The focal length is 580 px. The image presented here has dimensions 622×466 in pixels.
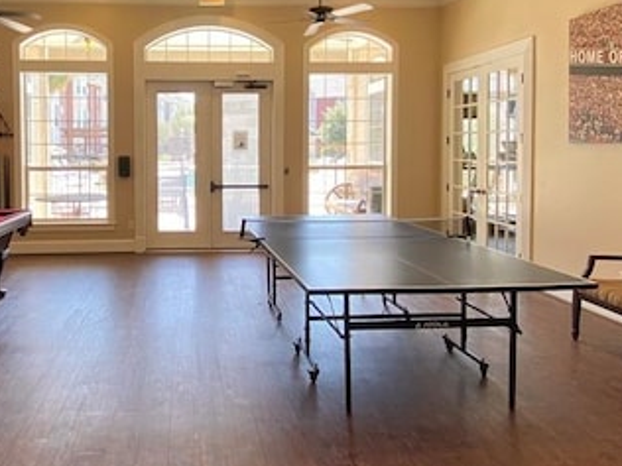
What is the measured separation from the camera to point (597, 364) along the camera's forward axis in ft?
13.5

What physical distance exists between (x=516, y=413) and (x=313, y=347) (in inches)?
50.4

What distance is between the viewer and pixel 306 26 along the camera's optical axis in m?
7.18

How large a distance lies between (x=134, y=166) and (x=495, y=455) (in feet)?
17.6

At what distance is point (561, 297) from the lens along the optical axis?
224 inches

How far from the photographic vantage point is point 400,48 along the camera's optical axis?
750 centimetres

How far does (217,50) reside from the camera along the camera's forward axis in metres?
7.09

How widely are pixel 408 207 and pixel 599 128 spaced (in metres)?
3.11

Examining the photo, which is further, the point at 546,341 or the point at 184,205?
the point at 184,205

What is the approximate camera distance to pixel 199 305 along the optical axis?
4935mm

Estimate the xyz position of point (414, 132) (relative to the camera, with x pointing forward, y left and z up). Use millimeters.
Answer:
(7668, -1260, 1312)

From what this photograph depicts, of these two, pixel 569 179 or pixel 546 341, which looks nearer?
pixel 546 341

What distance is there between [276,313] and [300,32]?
13.2 feet

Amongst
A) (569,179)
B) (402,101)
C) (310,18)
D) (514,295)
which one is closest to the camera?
(514,295)

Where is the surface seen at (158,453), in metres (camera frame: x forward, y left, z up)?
(2.66, 0.70, -0.98)

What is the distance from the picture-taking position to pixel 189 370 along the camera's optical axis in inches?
141

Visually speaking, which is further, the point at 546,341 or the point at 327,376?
the point at 546,341

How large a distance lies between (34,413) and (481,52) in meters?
5.73

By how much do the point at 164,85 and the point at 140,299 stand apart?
316cm

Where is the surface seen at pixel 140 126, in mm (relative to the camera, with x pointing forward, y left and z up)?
(6932, 2133, 1329)

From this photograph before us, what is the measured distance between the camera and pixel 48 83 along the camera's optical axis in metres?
6.69

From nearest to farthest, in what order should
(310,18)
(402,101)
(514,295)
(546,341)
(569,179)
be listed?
1. (514,295)
2. (546,341)
3. (569,179)
4. (310,18)
5. (402,101)

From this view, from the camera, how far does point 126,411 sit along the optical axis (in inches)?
118
